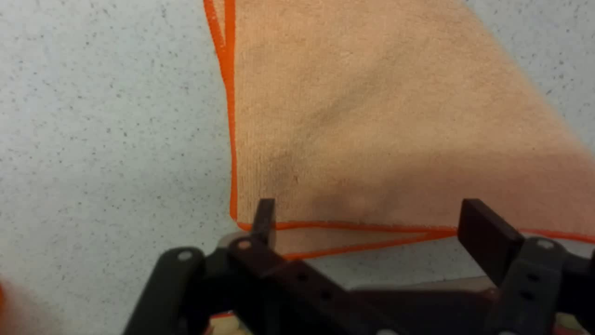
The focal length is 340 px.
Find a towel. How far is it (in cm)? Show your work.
Position in the image: (393, 121)
Edge pixels: (229, 124), (565, 124)
Apparent size = 565 - 229 = 336 px
Actual size ≈ 20.6 cm
Depth = focal length · actual size / apparent size = 340 · 20.6 / 336 = 20.8 cm
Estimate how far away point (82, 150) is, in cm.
21.3
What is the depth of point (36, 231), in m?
0.230
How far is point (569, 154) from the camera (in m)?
0.216
